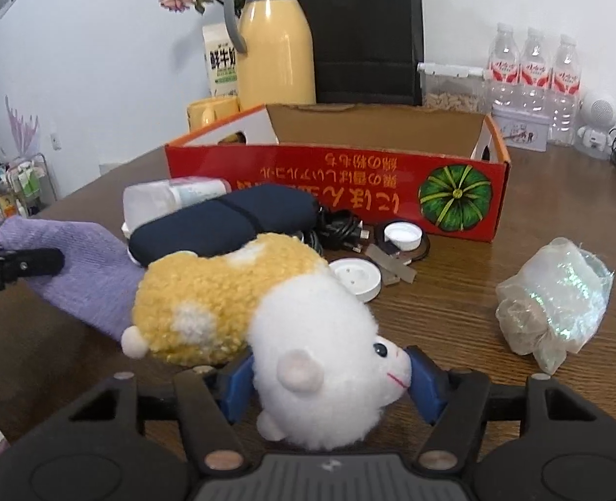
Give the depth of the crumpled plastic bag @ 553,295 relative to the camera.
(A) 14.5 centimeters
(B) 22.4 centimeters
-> A
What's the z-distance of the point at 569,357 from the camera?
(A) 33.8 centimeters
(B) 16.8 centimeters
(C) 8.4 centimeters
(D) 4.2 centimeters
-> B
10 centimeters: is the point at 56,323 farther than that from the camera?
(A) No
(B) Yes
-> B
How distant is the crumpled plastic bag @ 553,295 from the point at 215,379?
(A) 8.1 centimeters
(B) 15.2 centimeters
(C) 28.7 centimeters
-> B
